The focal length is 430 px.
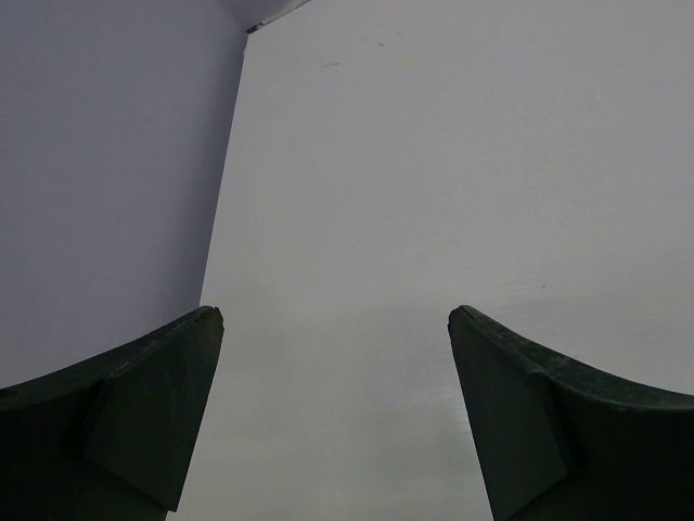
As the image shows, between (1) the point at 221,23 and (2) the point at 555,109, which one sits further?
(1) the point at 221,23

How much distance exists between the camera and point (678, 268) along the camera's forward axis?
209 mm

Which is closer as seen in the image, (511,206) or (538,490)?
(538,490)

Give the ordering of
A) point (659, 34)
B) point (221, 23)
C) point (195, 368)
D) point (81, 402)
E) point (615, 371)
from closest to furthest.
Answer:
point (81, 402)
point (195, 368)
point (615, 371)
point (659, 34)
point (221, 23)

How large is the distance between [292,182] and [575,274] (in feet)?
0.80

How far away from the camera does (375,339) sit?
0.28 m

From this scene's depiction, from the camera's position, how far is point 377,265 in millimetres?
299

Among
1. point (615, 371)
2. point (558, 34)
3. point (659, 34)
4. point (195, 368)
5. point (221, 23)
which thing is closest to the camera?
point (195, 368)

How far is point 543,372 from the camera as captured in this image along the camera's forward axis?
0.283 feet

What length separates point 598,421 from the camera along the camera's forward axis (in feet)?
0.21

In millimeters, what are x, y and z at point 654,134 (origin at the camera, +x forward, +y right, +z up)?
(242, 176, 76)

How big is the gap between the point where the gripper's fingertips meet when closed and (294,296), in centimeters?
17.8

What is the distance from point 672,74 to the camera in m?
0.25

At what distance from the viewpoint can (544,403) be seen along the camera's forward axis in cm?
8.2

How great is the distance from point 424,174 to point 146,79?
0.30 metres

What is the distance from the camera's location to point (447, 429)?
23.1cm

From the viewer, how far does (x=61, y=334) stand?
0.30 m

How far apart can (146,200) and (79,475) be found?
14.40 inches

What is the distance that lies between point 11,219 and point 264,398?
21.4cm

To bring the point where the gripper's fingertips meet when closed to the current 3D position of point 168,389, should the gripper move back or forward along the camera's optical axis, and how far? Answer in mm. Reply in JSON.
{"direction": "back", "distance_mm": 45}

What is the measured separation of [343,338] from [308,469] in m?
0.08

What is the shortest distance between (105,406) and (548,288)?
22.3cm

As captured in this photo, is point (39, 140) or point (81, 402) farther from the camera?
point (39, 140)

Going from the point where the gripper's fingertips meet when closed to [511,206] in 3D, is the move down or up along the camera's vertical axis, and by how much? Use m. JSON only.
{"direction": "up", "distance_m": 0.054}

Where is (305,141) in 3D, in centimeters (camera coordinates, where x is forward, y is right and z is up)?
(39.5, -4.2, 11.6)

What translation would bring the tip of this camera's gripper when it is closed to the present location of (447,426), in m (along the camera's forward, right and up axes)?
(0.082, 0.059, -0.071)

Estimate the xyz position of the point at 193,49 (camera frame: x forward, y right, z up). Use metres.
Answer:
(0.484, -0.180, 0.250)
